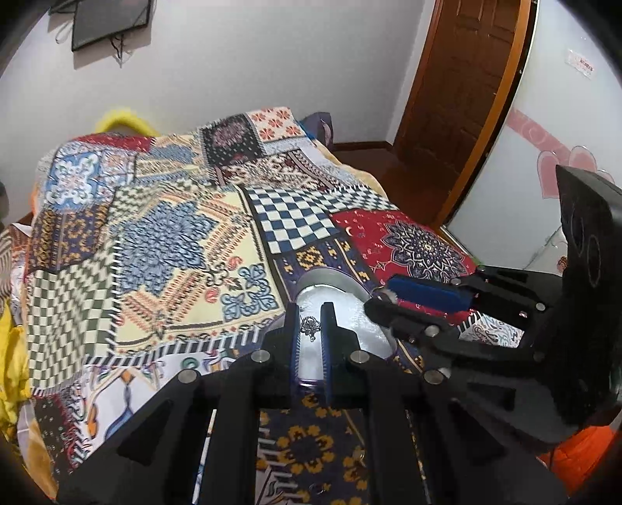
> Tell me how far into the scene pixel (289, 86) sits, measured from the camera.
The camera is 1.17 m from pixel (289, 86).
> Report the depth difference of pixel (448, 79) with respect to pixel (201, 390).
Depth difference is 1.13 m.
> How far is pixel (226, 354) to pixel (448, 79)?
The distance is about 1.99 m.
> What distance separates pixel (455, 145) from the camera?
1.38 m.
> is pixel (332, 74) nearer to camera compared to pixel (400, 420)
No
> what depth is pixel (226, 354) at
Close to 0.17 m.
